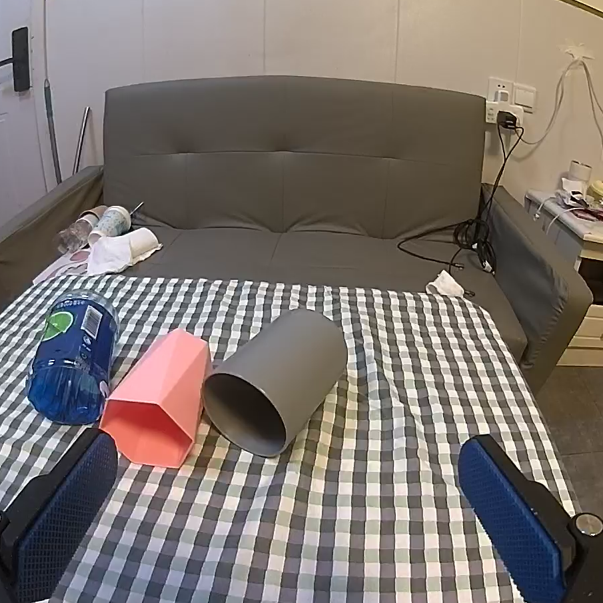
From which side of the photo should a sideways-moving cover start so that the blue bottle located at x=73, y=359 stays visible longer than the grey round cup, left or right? right
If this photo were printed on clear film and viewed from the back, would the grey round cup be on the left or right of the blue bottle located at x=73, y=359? left
